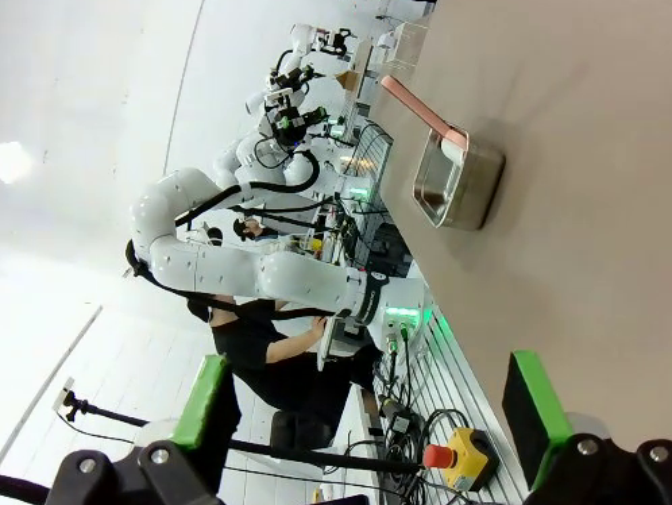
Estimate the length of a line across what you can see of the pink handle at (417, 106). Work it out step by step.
Real size ≈ 13.9 cm
Endpoints: (383, 78), (466, 146)
Size in pixels = √((466 − 383)² + (146 − 78)²) = 107 px
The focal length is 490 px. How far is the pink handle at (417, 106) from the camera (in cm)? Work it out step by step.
Distance from the camera = focal length × real size / size in pixels = 490 × 13.9 / 107 = 63.7 cm
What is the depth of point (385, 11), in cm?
424.2
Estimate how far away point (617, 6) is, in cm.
40.8
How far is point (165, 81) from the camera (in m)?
4.016
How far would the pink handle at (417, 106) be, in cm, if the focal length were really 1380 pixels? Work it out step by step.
Distance from the camera = focal length × real size / size in pixels = 1380 × 13.9 / 107 = 179.3 cm
